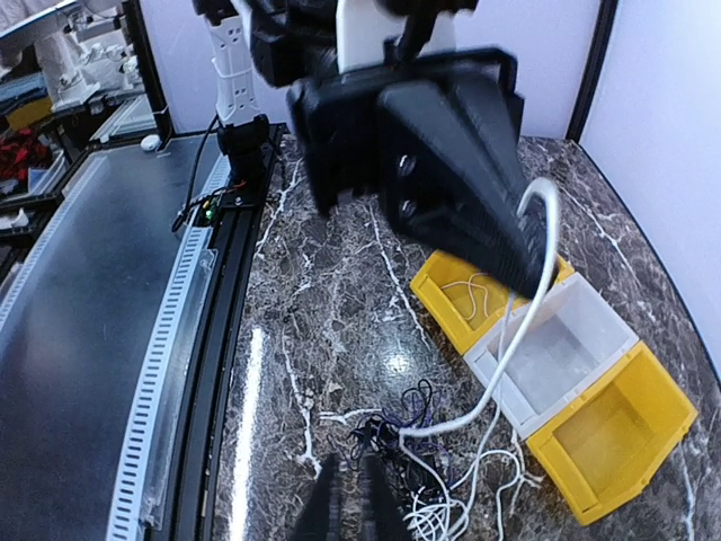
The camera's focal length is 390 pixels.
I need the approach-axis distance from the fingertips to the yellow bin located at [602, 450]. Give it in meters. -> 0.168 meters
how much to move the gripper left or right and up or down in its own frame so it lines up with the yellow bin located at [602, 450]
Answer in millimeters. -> right by 295 millimeters, down by 255 millimeters
